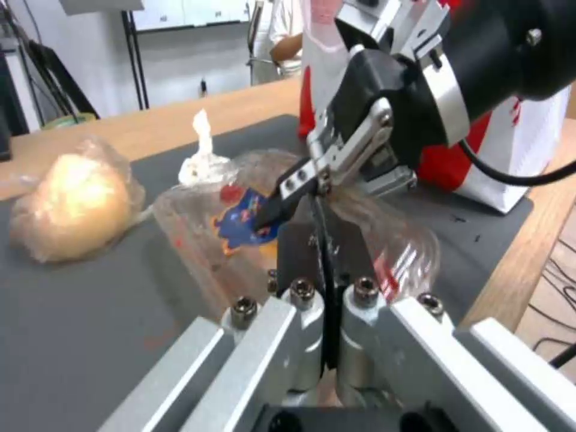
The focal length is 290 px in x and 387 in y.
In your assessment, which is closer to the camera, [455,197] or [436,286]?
[436,286]

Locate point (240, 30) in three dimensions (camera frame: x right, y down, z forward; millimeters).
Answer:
(-504, -1509, 3135)

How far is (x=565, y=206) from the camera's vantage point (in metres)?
0.296

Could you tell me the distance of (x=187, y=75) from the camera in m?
2.913

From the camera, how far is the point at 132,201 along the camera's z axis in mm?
266

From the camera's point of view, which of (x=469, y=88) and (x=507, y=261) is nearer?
(x=469, y=88)

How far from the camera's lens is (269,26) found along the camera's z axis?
2.021 meters

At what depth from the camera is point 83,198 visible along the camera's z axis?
0.229m

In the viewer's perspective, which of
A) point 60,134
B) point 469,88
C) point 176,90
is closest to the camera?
point 469,88

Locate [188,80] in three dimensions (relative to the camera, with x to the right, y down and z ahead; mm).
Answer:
(-1002, -1036, 2925)

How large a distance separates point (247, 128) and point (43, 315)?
1.183 ft

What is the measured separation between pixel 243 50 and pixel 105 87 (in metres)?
1.420

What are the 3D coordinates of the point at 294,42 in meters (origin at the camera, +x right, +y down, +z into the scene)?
(0.045, -0.875, 1.939)

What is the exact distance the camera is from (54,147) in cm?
46.0

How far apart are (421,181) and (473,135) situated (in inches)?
2.81

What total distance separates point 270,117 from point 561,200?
43.0 centimetres

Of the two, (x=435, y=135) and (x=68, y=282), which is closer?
(x=435, y=135)

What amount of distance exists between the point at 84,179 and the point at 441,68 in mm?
259

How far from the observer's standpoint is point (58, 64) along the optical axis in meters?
1.735

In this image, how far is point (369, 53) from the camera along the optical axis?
15.1 centimetres

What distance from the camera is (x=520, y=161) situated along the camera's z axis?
0.272m

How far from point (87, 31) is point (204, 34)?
3.344 feet

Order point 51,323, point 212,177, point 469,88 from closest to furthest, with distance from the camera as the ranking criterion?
point 469,88, point 51,323, point 212,177
